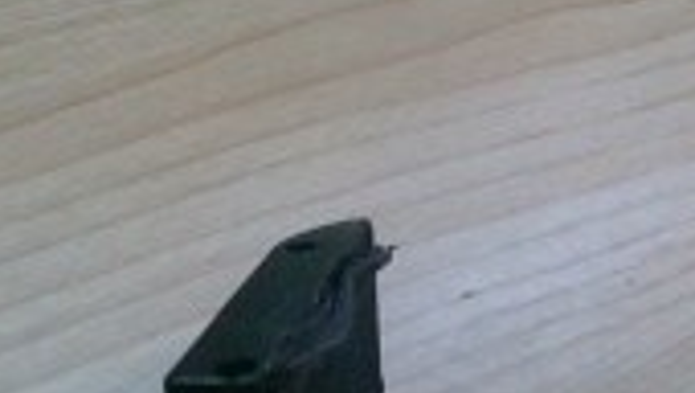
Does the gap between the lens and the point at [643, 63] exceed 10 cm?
Yes
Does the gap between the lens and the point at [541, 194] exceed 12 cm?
Yes
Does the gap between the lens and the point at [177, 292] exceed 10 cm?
Yes
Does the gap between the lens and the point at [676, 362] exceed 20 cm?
No
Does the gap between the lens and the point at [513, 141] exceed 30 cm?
No
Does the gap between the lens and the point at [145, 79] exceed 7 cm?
Yes
